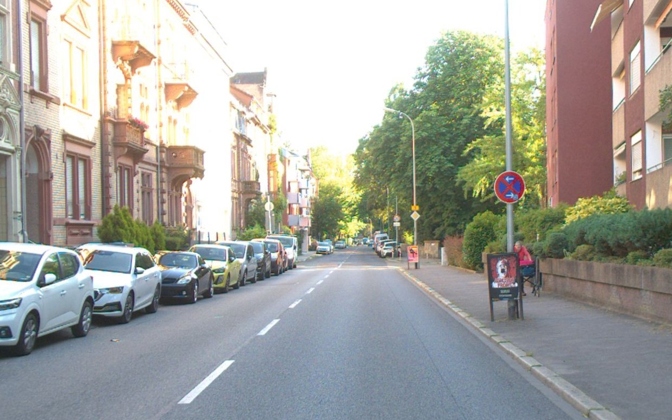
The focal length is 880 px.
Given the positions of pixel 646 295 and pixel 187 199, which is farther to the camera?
pixel 187 199

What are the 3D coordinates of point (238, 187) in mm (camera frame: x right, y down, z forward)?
(-7710, -1735, 70450)

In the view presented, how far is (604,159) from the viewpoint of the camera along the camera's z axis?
39052 mm

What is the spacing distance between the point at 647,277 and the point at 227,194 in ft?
159

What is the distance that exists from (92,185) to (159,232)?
182 inches

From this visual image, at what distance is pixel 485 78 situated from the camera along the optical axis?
75400 millimetres

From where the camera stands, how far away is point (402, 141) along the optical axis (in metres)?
74.6

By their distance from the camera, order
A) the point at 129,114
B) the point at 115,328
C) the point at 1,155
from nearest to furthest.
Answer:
the point at 115,328
the point at 1,155
the point at 129,114

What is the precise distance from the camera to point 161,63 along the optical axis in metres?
43.4

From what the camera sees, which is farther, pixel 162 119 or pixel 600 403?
pixel 162 119

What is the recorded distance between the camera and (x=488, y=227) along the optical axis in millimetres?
39622

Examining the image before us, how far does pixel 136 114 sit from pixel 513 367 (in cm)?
3022

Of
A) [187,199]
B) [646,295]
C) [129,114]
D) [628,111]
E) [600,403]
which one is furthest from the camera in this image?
[187,199]

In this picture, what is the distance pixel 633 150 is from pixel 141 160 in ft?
66.0

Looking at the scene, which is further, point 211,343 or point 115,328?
point 115,328

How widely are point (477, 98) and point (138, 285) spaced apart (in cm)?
5725

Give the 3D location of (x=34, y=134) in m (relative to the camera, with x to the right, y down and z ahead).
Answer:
(-9.12, -2.17, 27.19)

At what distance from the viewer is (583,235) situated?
67.5ft

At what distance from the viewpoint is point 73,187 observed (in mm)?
31187

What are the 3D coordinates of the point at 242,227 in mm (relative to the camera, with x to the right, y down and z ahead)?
(-7447, 1328, 70781)

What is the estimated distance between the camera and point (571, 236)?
2172 cm

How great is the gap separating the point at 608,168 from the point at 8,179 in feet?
83.2

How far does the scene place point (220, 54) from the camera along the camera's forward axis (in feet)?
210
